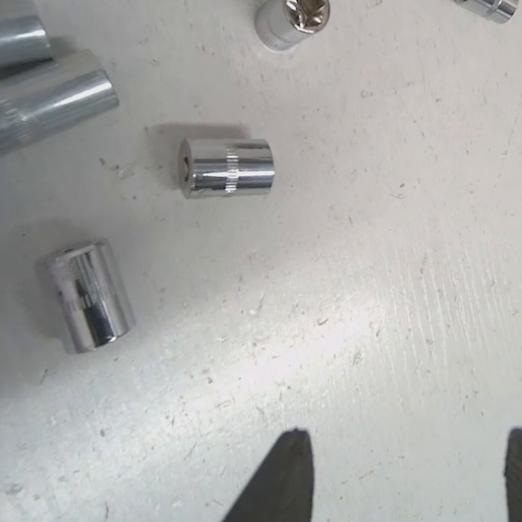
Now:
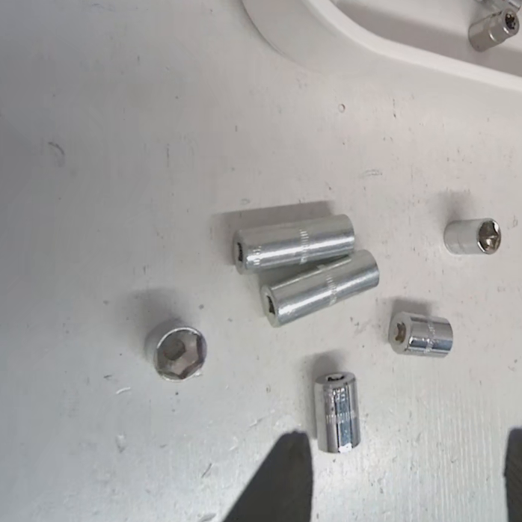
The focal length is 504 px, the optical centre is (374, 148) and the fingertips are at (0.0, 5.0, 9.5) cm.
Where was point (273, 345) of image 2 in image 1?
out of view
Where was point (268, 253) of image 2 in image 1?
out of view
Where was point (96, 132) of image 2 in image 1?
out of view
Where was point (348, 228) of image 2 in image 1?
[26, 16]
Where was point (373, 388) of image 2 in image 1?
[167, 253]
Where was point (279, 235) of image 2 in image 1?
out of view
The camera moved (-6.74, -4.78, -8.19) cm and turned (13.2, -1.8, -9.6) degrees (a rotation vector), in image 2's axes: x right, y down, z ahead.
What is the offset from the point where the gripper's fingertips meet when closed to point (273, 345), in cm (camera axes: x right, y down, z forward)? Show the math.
Same point in image 1: out of view, so can't triangulate
Estimated depth ≈ 20.6 cm
Right of the camera ≈ -4.2 cm
Down from the camera ≈ 7.5 cm
From the fingertips = (right, down, depth) - fingertips = (-4.2, 7.5, 20.6) - (0.0, 5.0, 9.5) = (-4.2, 2.5, 11.1) cm
Would the fingertips close on that exact spot? no
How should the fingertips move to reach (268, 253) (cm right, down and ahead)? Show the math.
Same point in image 1: out of view, so can't triangulate
Estimated depth ≈ 19.5 cm
Right of the camera ≈ -4.1 cm
Down from the camera ≈ 3.8 cm
From the fingertips = (right, down, depth) - fingertips = (-4.1, 3.8, 19.5) - (0.0, 5.0, 9.5) = (-4.1, -1.2, 10.0) cm
Would the fingertips close on that exact spot? no
